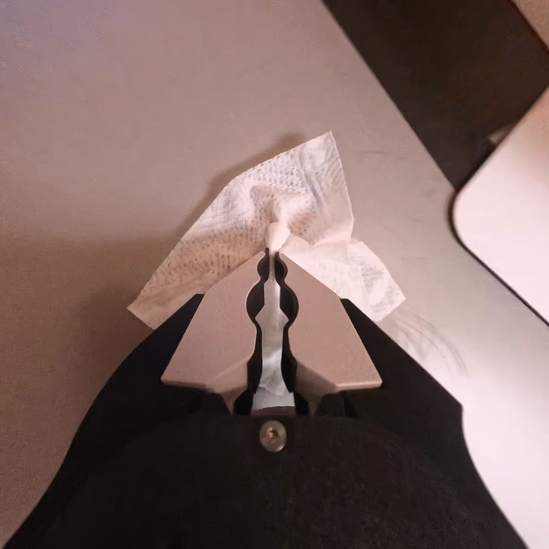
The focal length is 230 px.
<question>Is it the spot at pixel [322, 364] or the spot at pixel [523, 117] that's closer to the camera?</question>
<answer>That would be the spot at pixel [322, 364].</answer>
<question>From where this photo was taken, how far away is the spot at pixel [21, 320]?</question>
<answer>143 millimetres, roughly.</answer>
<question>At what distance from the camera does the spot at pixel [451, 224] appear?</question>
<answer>Roughly 165 millimetres from the viewpoint.</answer>
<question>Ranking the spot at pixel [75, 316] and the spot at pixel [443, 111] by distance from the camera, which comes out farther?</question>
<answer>The spot at pixel [443, 111] is deeper.</answer>
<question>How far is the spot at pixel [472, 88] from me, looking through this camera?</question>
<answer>Looks like 176 millimetres.</answer>
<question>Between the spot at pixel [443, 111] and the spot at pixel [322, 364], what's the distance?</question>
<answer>Roughly 215 millimetres.</answer>
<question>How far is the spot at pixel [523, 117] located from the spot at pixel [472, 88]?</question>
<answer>Roughly 44 millimetres.</answer>
